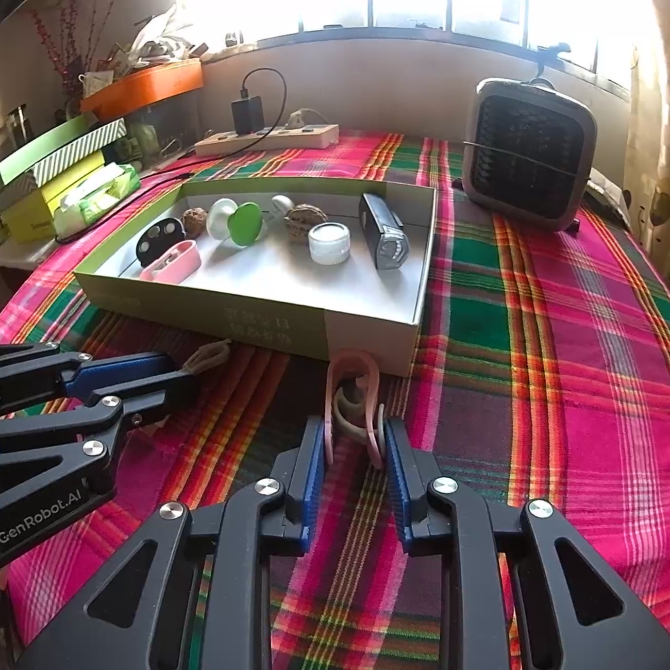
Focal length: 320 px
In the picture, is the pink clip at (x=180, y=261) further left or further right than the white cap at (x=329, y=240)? Left.
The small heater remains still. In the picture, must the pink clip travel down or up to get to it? Up.
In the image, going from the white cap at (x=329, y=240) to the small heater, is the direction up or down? Up.
